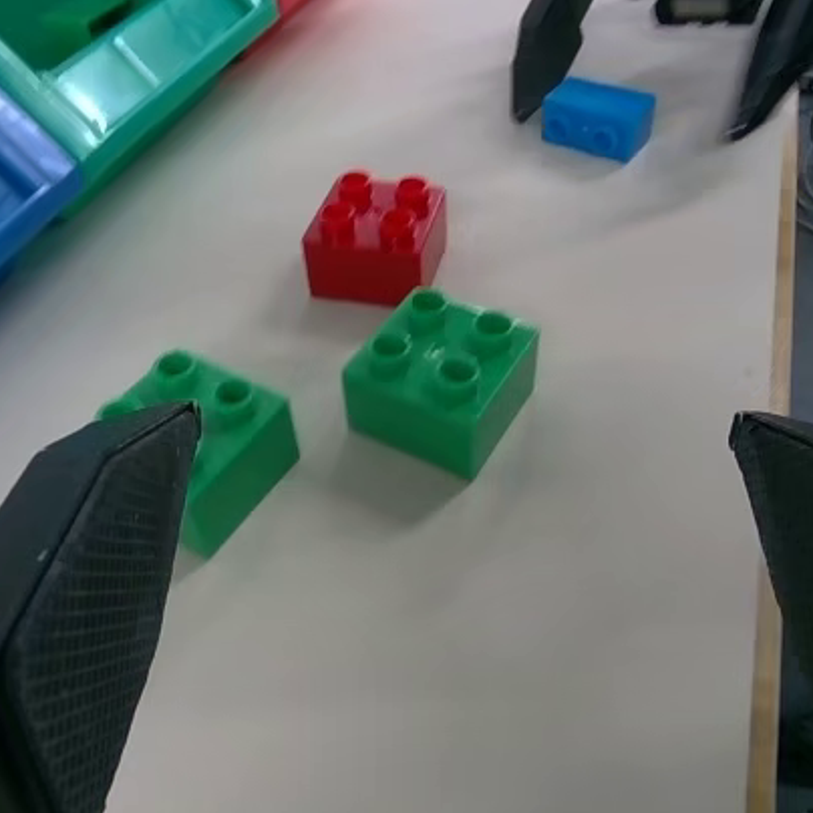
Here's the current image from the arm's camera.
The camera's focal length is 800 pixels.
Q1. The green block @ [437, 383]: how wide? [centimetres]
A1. 3.8

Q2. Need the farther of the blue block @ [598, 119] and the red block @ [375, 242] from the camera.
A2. blue block

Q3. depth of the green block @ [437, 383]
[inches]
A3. 6.5

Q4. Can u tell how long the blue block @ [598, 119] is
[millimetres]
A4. 36

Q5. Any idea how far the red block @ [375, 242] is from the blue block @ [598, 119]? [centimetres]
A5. 9.8

